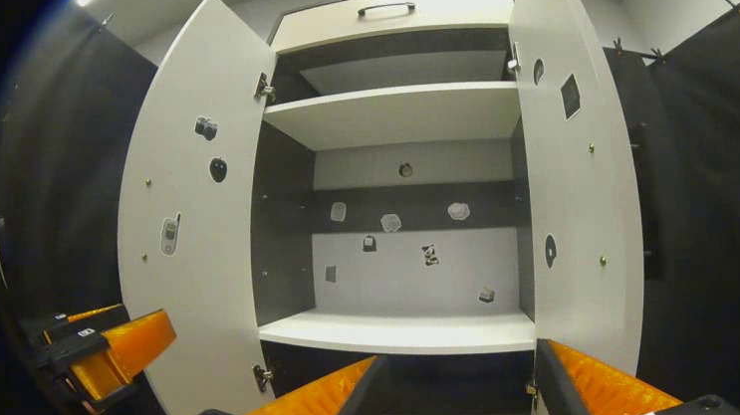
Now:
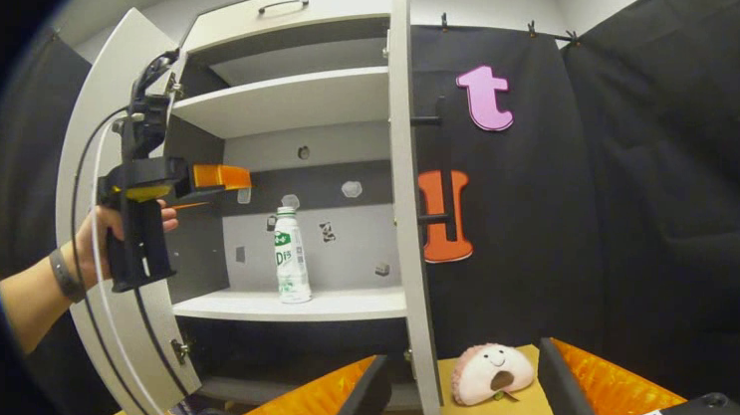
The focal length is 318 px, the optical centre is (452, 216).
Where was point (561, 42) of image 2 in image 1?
[647, 60]
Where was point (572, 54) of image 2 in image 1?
[659, 73]
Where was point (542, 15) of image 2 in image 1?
[622, 32]
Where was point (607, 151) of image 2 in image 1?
[699, 174]
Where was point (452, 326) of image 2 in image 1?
hidden
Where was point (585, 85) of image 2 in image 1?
[674, 106]
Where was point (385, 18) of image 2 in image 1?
[502, 29]
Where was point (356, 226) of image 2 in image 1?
[462, 250]
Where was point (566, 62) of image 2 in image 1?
[655, 81]
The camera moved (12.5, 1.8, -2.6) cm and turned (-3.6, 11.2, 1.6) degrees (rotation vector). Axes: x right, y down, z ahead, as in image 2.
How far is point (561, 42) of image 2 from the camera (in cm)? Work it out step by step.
Match in image 1: (647, 60)
Lens distortion: too large to triangulate
Depth by eye ≈ 116.1 cm
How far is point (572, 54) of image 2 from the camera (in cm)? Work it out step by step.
Match in image 1: (659, 73)
Lens distortion: too large to triangulate
Depth by eye ≈ 112.1 cm
